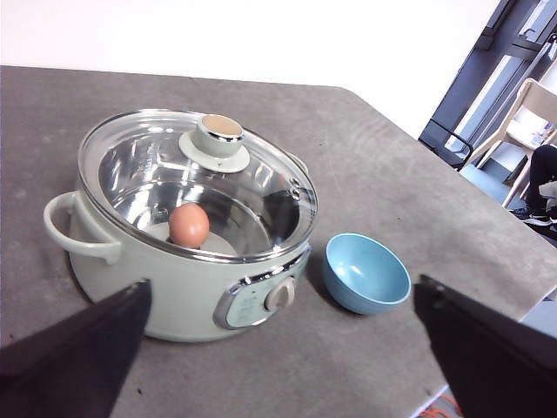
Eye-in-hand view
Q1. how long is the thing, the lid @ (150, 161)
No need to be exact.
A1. about 24cm

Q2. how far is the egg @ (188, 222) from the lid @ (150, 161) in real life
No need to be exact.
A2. about 9cm

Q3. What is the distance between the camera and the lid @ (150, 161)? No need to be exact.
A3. about 44cm

